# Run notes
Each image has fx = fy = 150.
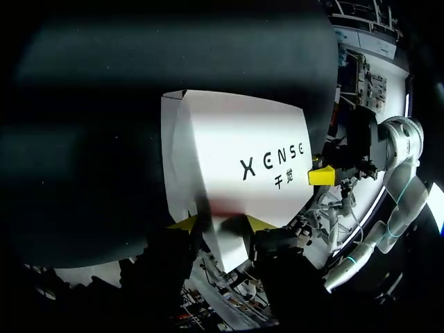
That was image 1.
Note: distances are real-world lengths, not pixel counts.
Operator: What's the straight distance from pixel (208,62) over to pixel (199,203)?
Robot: Approximately 13.3 centimetres.
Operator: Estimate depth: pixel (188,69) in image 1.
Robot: Approximately 11.7 centimetres.
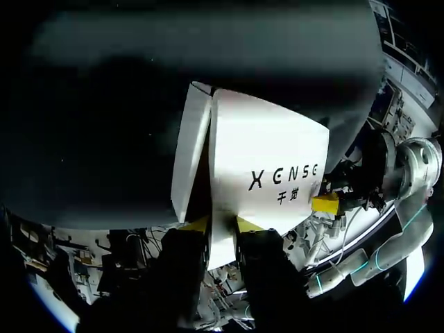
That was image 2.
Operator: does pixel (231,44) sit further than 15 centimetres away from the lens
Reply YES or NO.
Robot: NO.
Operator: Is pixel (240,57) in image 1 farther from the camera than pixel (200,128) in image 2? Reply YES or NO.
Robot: YES.
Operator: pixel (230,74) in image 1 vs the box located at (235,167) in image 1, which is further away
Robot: Pixel (230,74) in image 1.
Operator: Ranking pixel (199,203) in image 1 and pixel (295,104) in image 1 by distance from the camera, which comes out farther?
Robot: Pixel (295,104) in image 1.
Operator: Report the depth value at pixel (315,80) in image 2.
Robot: Approximately 15.0 centimetres.
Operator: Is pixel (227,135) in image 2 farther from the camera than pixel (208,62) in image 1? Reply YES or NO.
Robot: NO.
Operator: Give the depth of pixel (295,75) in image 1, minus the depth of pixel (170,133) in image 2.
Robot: 9.6 centimetres.
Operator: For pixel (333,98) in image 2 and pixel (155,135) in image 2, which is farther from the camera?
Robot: Pixel (333,98) in image 2.
